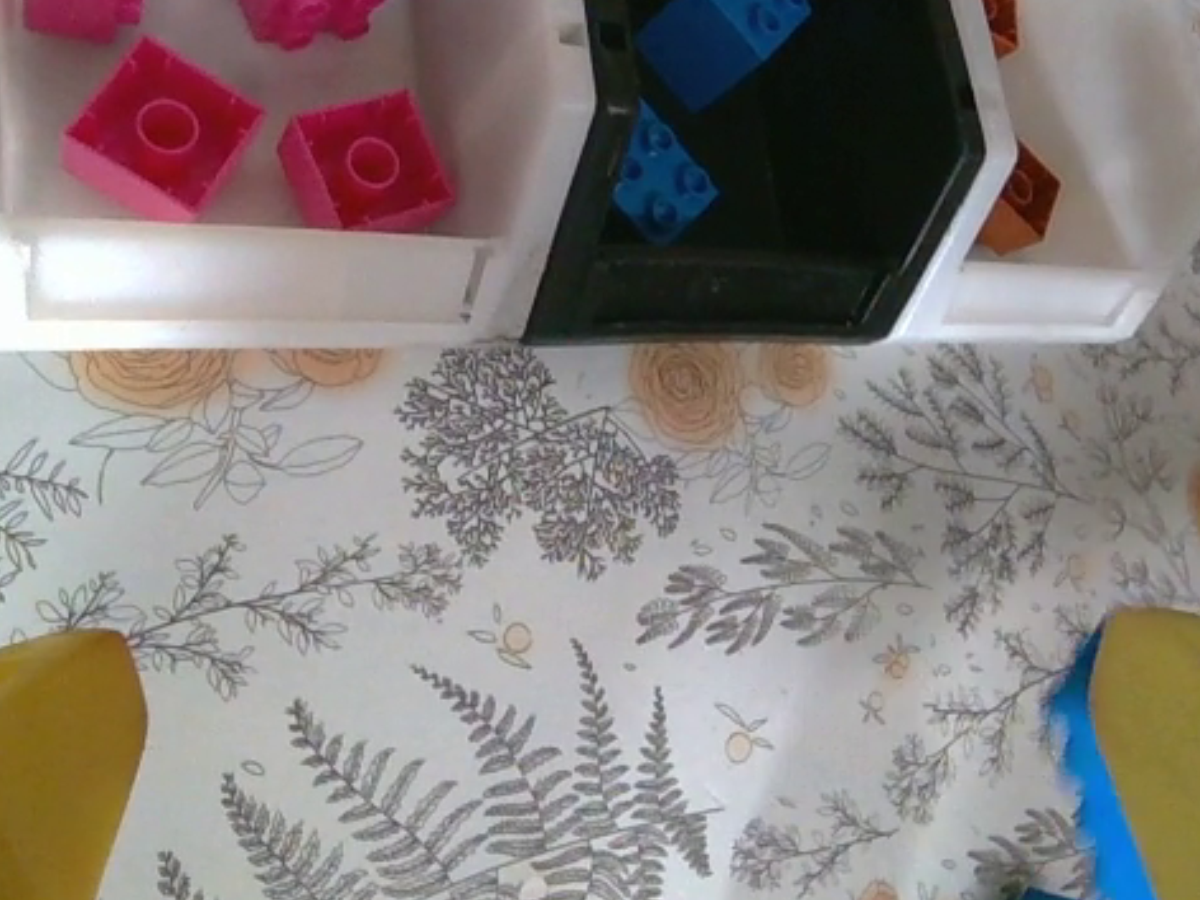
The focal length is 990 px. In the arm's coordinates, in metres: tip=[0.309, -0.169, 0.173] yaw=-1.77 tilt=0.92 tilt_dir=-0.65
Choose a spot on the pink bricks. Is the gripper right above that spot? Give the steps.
Pink bricks: at (158, 130)
Where the gripper would land: (272, 672)
Gap right in the image ≈ -0.041 m
Gap up in the image ≈ 0.115 m
Image right, in the arm's axes = (cos(yaw), sin(yaw)) = (cos(-1.77), sin(-1.77)) = (-0.198, -0.980)
Image up, in the arm's axes = (-sin(yaw), cos(yaw)) = (0.980, -0.198)
Move = gap right × image right + gap up × image up = -0.041 × (-0.198, -0.980) + 0.115 × (0.980, -0.198) = (0.121, 0.017) m
Goal = tip + move = (0.309, -0.169) + (0.121, 0.017) = (0.430, -0.152) m
Distance to move = √(0.121² + 0.017²) = 0.122 m
Lined up (within 0.02 m)? 0.122 ≥ 0.02, so no
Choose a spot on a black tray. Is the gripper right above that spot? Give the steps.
Black tray: at (931, 184)
Where the gripper would land: (272, 672)
Gap right in the image ≈ 0.150 m
Gap up in the image ≈ 0.123 m
Image right, in the arm's axes = (cos(yaw), sin(yaw)) = (cos(-1.77), sin(-1.77)) = (-0.198, -0.980)
Image up, in the arm's axes = (-sin(yaw), cos(yaw)) = (0.980, -0.198)
Move = gap right × image right + gap up × image up = 0.150 × (-0.198, -0.980) + 0.123 × (0.980, -0.198) = (0.091, -0.171) m
Goal = tip + move = (0.309, -0.169) + (0.091, -0.171) = (0.400, -0.340) m
Distance to move = √(0.091² + (-0.171)²) = 0.194 m
Lined up (within 0.02 m)? 0.194 ≥ 0.02, so no
